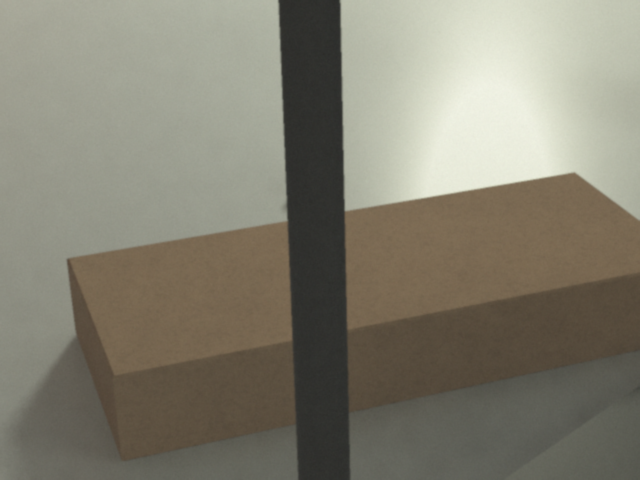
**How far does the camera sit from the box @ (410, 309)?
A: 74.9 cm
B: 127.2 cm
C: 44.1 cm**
C

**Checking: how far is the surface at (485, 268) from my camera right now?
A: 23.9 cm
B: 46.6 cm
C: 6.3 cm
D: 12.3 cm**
B

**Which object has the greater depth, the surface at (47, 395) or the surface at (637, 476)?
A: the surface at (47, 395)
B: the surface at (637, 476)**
A

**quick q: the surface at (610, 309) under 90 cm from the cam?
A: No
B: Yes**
B

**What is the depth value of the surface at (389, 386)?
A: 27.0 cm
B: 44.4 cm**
B

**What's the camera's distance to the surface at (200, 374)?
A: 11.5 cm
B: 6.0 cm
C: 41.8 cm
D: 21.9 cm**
C

